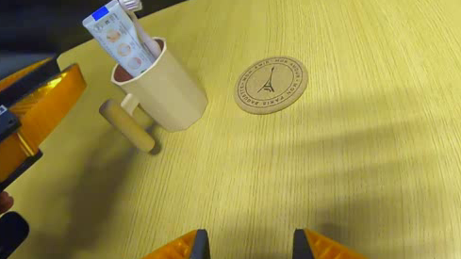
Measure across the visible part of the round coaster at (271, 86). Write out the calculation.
True size ~ 9.4 cm
Edge pixels: (237, 102), (304, 68)
Size in pixels = sqrt((304 - 237)**2 + (102 - 68)**2) = 75 px
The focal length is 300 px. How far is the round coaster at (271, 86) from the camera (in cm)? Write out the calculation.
Distance from the camera = focal length * true size / size in pixels = 300 * 9.4 / 75 = 37.6 cm
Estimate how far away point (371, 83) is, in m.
0.301
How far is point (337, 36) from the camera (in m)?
0.371
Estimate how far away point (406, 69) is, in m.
0.293
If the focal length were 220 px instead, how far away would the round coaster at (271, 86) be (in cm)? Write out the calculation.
Distance from the camera = focal length * true size / size in pixels = 220 * 9.4 / 75 = 27.6 cm
